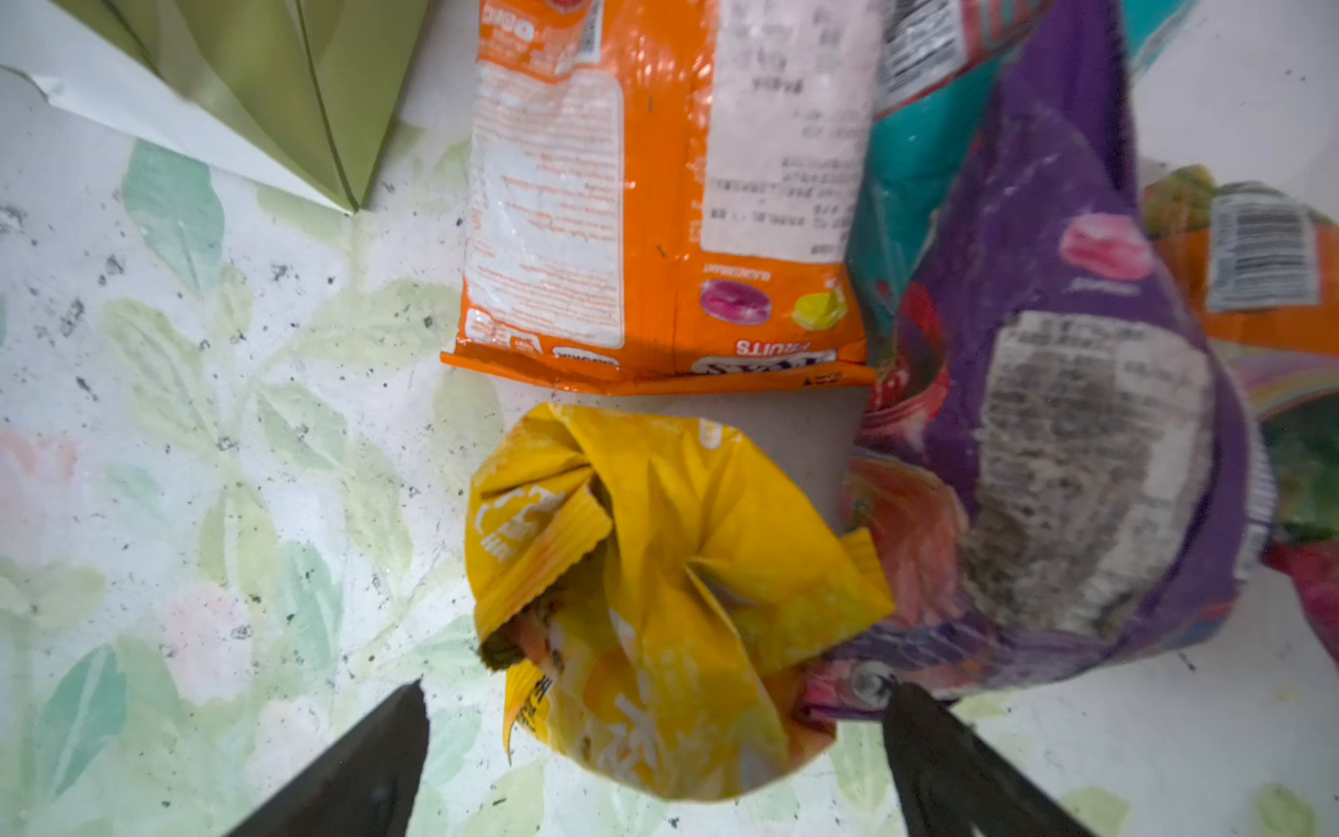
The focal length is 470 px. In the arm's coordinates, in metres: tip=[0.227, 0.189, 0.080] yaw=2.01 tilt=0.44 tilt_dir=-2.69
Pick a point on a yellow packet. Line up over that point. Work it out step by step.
Yellow packet: at (667, 579)
Spot straight below the gripper: (651, 712)
Error right in the picture ≈ 0.003 m
Error up in the picture ≈ 0.027 m
Picture right, in the arm's axes = (cos(yaw), sin(yaw)) = (cos(2.01), sin(2.01)) = (-0.425, 0.905)
Picture up, in the arm's axes = (-sin(yaw), cos(yaw)) = (-0.905, -0.425)
Move = error right · picture right + error up · picture up = 0.003 · (-0.425, 0.905) + 0.027 · (-0.905, -0.425) = (-0.026, -0.009) m
New position = tip + move = (0.227, 0.189) + (-0.026, -0.009) = (0.201, 0.180) m
Distance to move = √((-0.026)² + (-0.009)²) = 0.028 m
Lined up to begin with (within 0.02 m)? 0.028 ≥ 0.02, so no
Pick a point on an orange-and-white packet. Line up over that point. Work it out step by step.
Orange-and-white packet: at (667, 158)
Spot straight below the gripper: (651, 712)
Error right in the picture ≈ 0.004 m
Error up in the picture ≈ 0.107 m
Picture right, in the arm's axes = (cos(yaw), sin(yaw)) = (cos(2.01), sin(2.01)) = (-0.425, 0.905)
Picture up, in the arm's axes = (-sin(yaw), cos(yaw)) = (-0.905, -0.425)
Move = error right · picture right + error up · picture up = 0.004 · (-0.425, 0.905) + 0.107 · (-0.905, -0.425) = (-0.099, -0.042) m
New position = tip + move = (0.227, 0.189) + (-0.099, -0.042) = (0.128, 0.147) m
Distance to move = √((-0.099)² + (-0.042)²) = 0.108 m
Lined up to begin with (within 0.02 m)? 0.108 ≥ 0.02, so no
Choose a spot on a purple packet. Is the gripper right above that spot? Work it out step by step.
Purple packet: at (1057, 475)
Spot straight below the gripper: (651, 712)
Error right in the picture ≈ 0.079 m
Error up in the picture ≈ 0.044 m
Picture right, in the arm's axes = (cos(yaw), sin(yaw)) = (cos(2.01), sin(2.01)) = (-0.425, 0.905)
Picture up, in the arm's axes = (-sin(yaw), cos(yaw)) = (-0.905, -0.425)
Move = error right · picture right + error up · picture up = 0.079 · (-0.425, 0.905) + 0.044 · (-0.905, -0.425) = (-0.073, 0.053) m
New position = tip + move = (0.227, 0.189) + (-0.073, 0.053) = (0.154, 0.242) m
Distance to move = √((-0.073)² + 0.053²) = 0.090 m
Lined up (within 0.02 m)? 0.090 ≥ 0.02, so no
